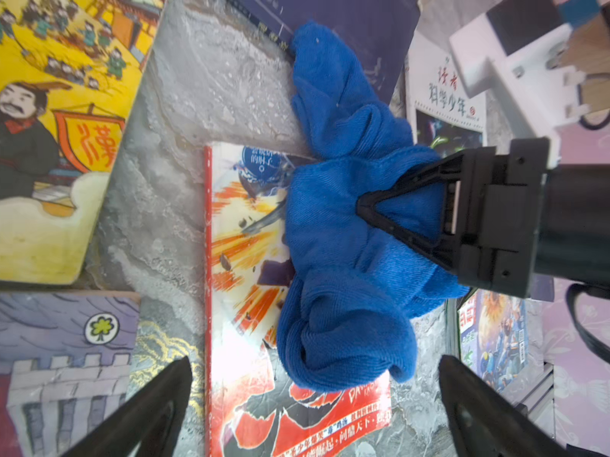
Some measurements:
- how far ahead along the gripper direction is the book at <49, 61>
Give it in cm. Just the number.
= 6.9
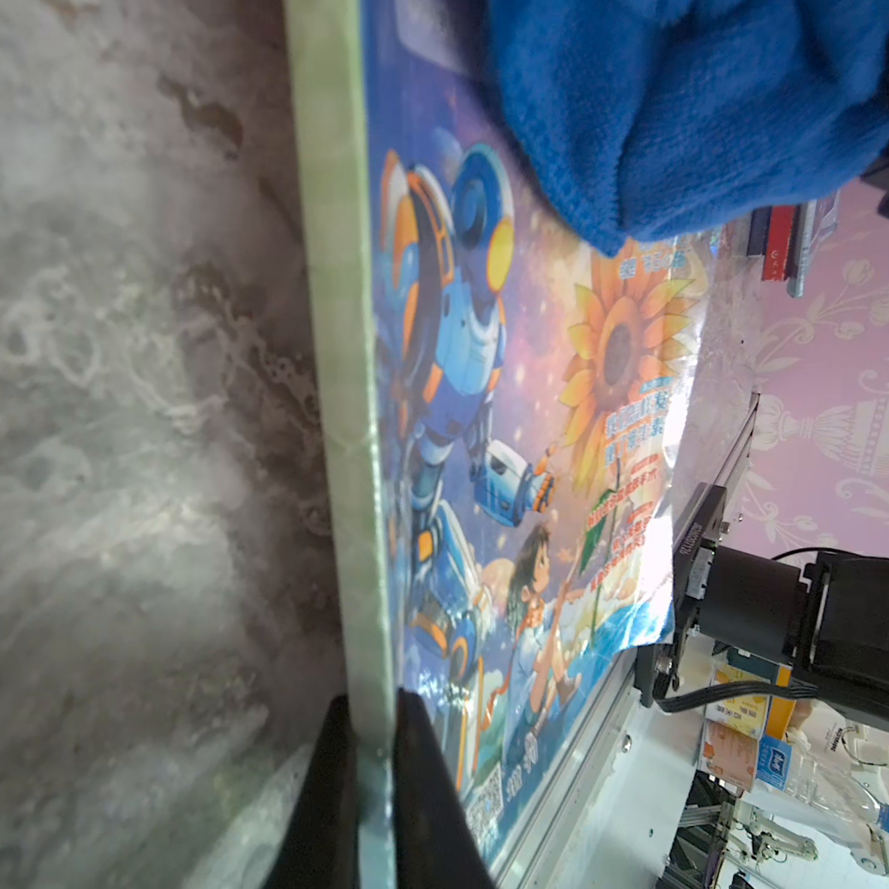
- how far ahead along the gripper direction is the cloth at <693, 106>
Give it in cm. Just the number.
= 4.9
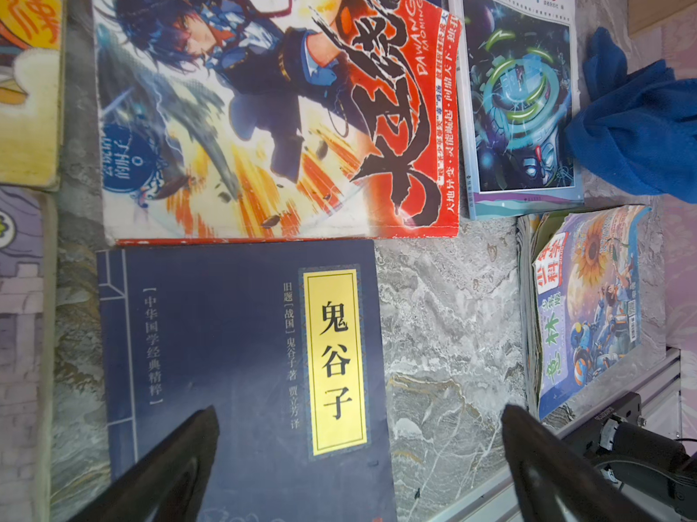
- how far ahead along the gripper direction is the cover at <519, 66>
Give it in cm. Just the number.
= 25.8
